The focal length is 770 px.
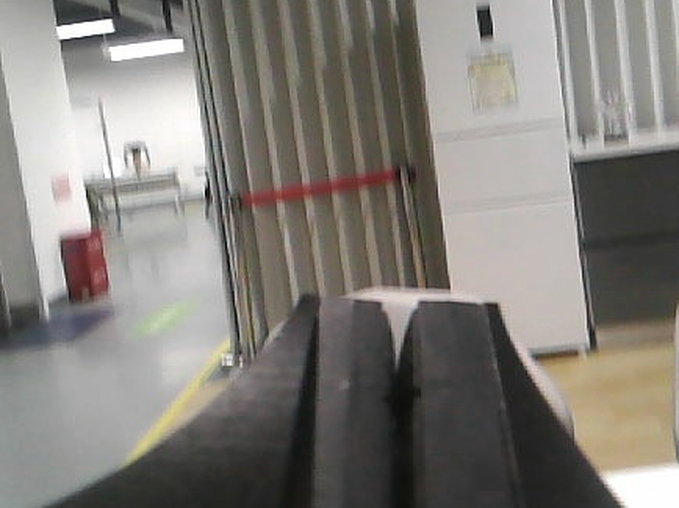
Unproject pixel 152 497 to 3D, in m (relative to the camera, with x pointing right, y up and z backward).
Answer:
(-0.017, -0.022, -0.073)

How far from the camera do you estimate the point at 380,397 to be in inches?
3.76

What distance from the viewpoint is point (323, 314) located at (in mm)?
110

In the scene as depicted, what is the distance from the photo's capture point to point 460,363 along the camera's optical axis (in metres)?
0.10

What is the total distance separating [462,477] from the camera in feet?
0.26

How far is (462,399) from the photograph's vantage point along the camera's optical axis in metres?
0.09

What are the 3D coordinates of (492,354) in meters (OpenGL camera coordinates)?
(0.020, -0.013, -0.100)

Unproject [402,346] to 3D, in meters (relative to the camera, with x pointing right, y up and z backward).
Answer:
(0.009, -0.013, -0.113)

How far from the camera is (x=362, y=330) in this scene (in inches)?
4.26

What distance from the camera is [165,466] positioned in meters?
0.08

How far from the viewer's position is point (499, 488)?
0.253ft

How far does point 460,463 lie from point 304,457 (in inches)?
0.64

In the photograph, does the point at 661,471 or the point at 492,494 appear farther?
the point at 661,471

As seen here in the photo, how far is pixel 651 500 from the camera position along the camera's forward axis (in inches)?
33.30

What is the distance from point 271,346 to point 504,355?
0.03 metres

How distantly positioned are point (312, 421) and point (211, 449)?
0.01 metres

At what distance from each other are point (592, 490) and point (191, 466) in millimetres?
39
